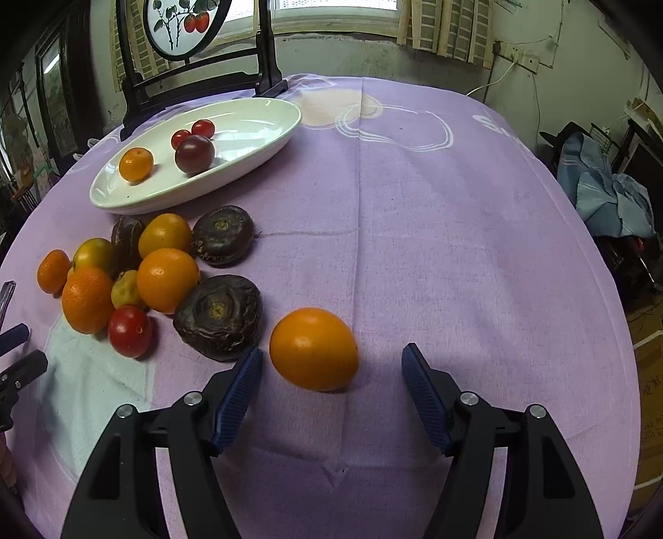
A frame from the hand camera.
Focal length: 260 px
<question>Along the viewing direction, how far away is the spot at x=322, y=435 (cm)? Roughly is fine. Return JSON.</question>
<answer>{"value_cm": 10}</answer>
<question>How far back from the lens is the dark wrinkled fruit at x=218, y=321 (cm)? Roughly is fine. Return JSON.</question>
<answer>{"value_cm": 11}</answer>
<question>In this picture, how far from the camera is the smooth orange fruit at x=314, y=349 (cm)? Roughly is fine. Return JSON.</question>
<answer>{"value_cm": 10}</answer>
